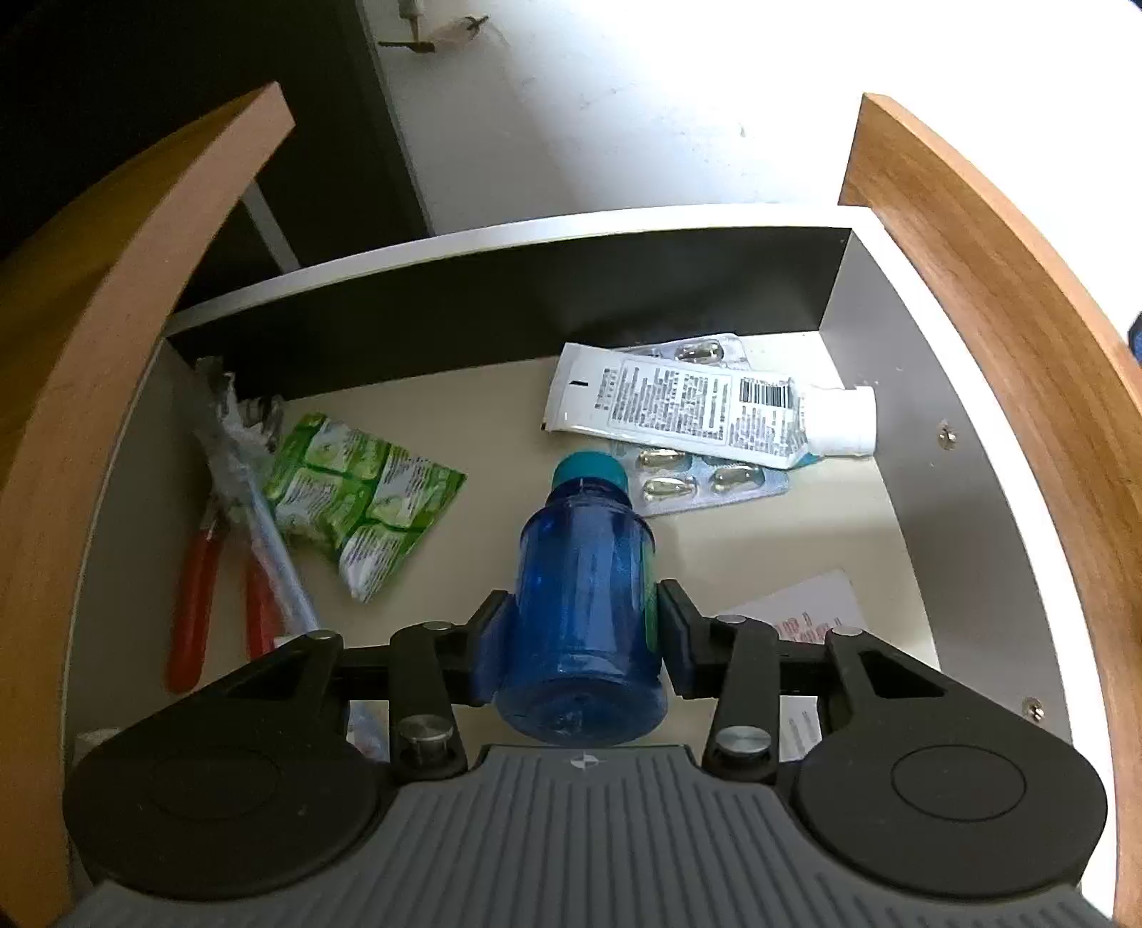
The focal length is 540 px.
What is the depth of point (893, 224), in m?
0.179
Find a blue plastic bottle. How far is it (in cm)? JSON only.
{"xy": [580, 674], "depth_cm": 10.7}
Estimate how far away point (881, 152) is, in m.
0.170
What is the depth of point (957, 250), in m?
0.143
